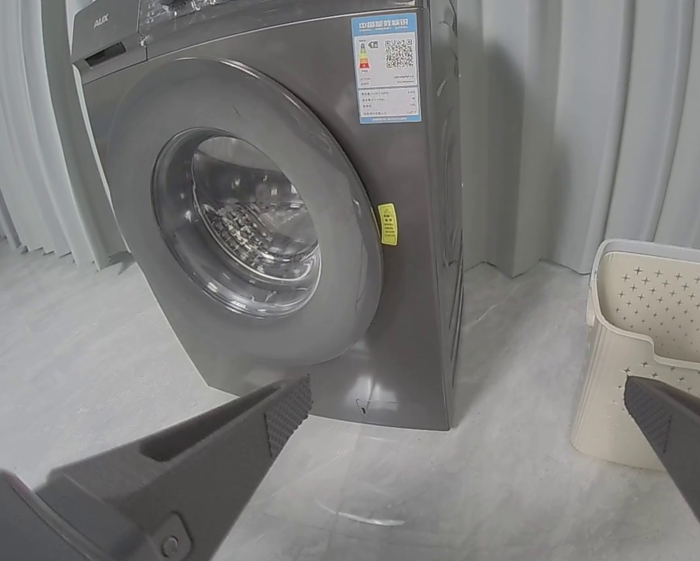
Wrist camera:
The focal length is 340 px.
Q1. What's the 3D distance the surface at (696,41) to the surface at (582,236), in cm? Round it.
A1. Around 67 centimetres

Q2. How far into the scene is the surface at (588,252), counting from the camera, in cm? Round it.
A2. Around 88 centimetres

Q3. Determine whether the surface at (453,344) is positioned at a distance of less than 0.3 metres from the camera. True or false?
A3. False

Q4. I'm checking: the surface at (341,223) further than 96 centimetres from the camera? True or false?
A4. False

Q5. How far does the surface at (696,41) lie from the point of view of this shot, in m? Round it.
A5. Around 0.41 metres

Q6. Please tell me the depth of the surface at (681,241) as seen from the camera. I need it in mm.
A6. Around 725 millimetres

